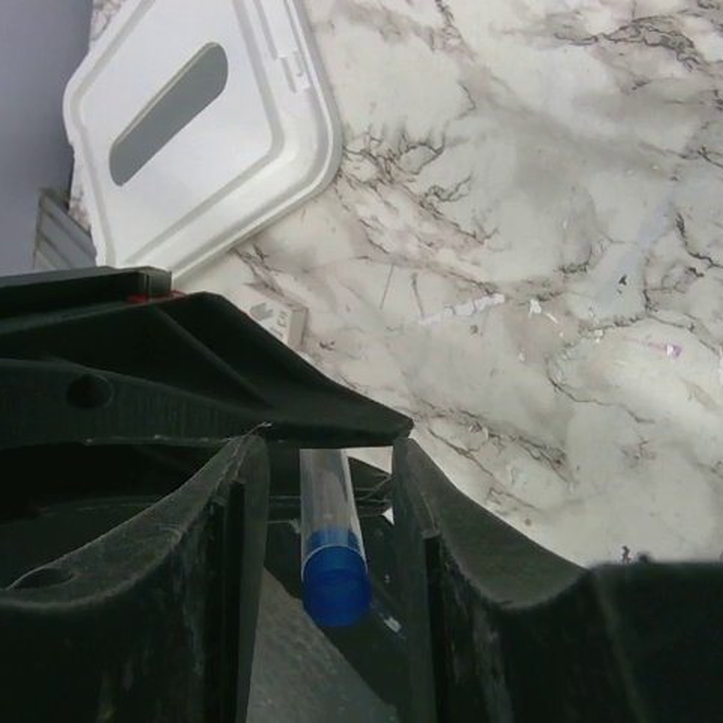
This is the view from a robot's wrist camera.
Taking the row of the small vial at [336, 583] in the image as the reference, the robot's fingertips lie above it.
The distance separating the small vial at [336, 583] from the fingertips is 3.6 cm.
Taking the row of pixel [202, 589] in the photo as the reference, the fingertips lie above it.
